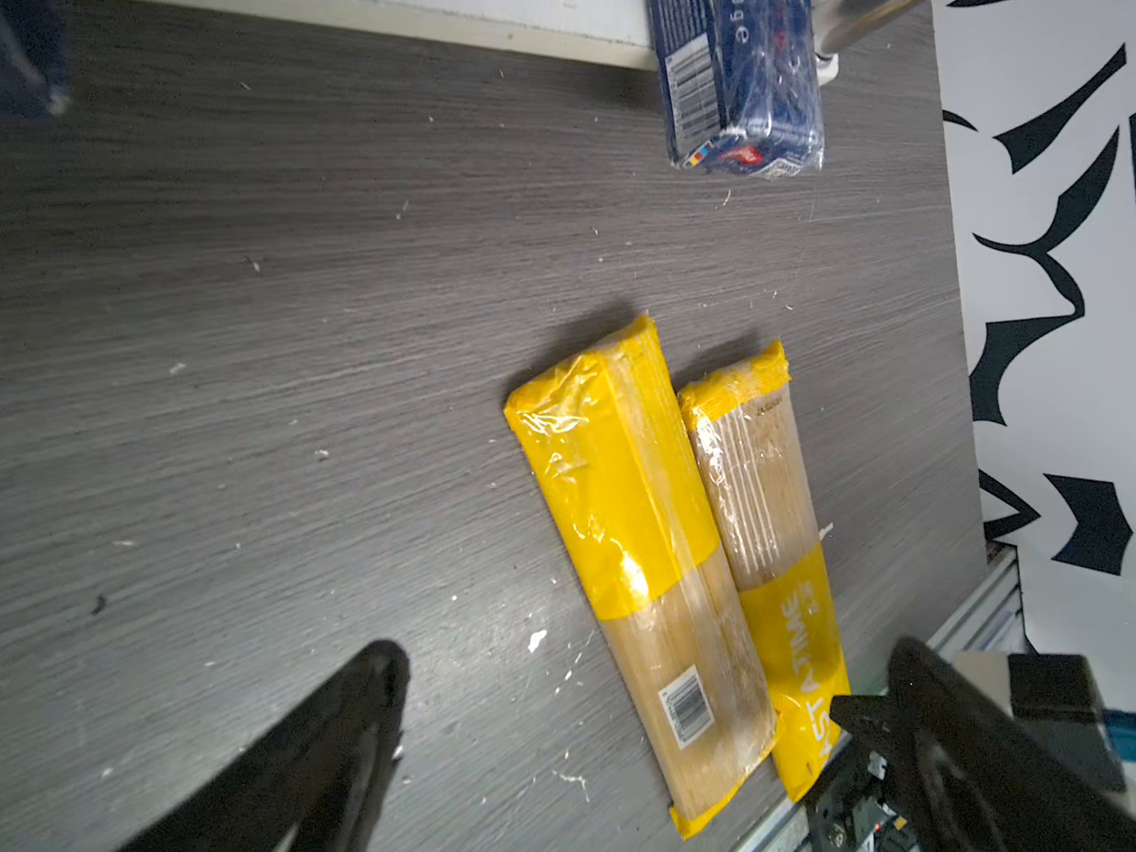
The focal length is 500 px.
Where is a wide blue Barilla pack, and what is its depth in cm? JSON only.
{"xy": [733, 38], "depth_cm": 19.7}
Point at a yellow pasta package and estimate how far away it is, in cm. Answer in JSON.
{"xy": [738, 413], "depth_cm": 30.8}
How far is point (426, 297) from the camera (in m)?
0.226
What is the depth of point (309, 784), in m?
0.078
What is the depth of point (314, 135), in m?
0.201
